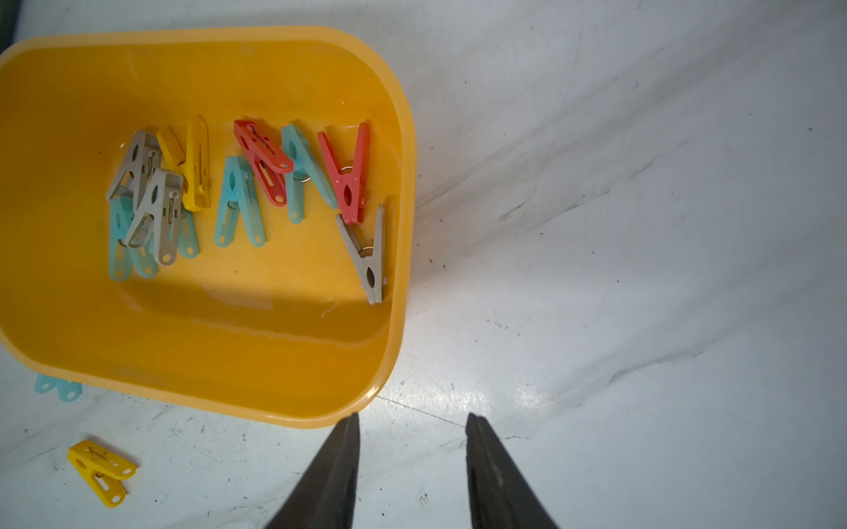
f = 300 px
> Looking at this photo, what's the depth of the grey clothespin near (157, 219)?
18.9 centimeters.
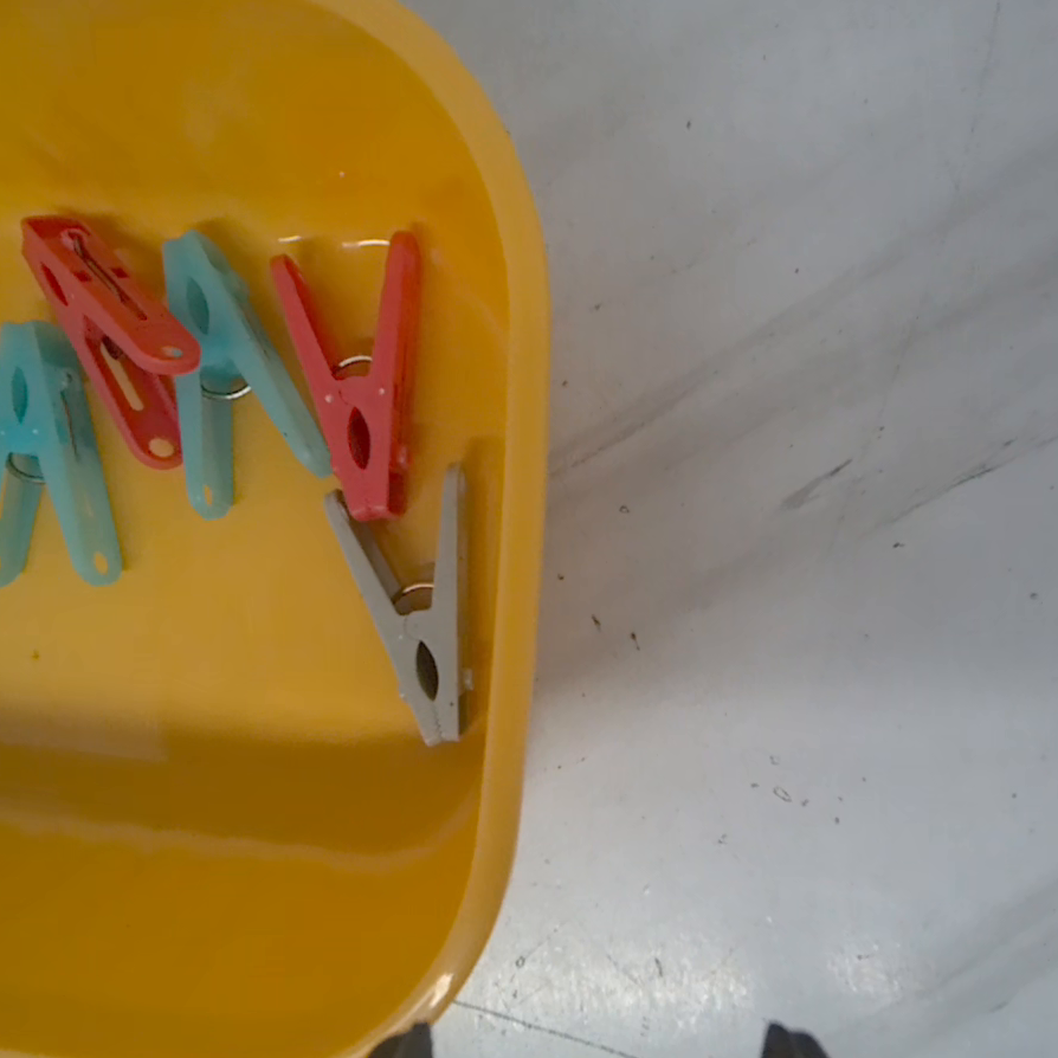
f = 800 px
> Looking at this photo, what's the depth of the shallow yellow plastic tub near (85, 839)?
19.2 centimeters.
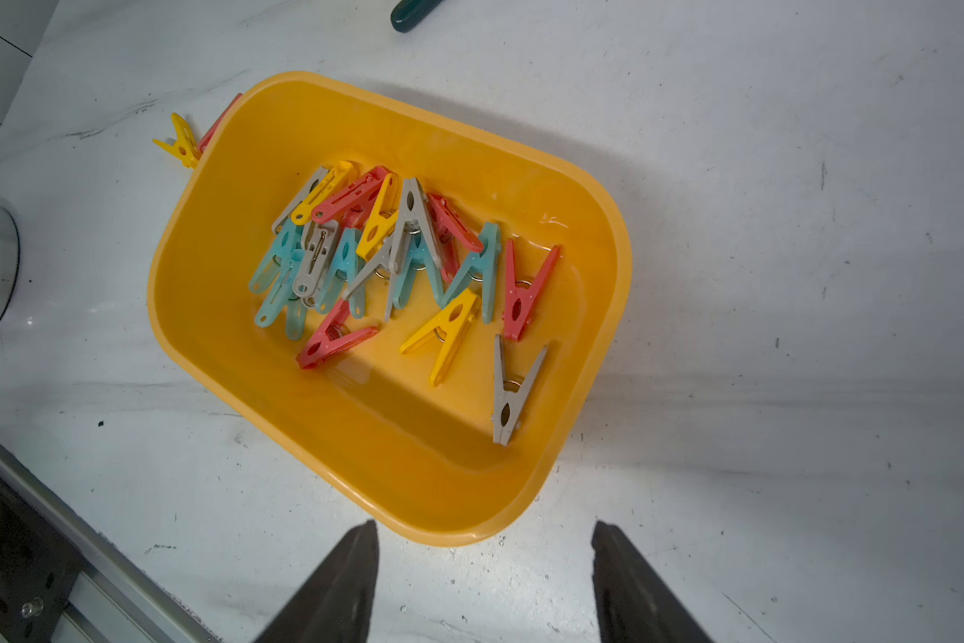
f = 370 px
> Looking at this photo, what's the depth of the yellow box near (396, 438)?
22.4 centimeters.
